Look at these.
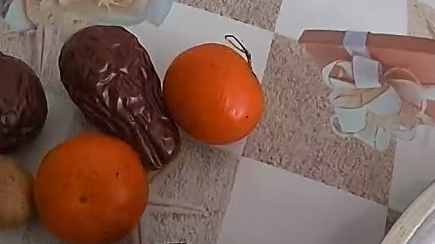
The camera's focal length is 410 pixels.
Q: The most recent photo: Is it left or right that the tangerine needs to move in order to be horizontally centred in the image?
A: Right
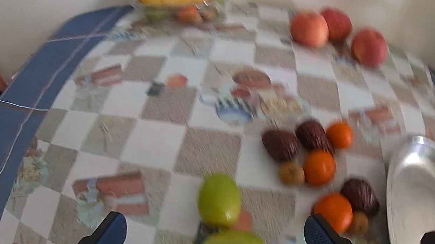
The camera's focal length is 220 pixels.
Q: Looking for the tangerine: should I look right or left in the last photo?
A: Right
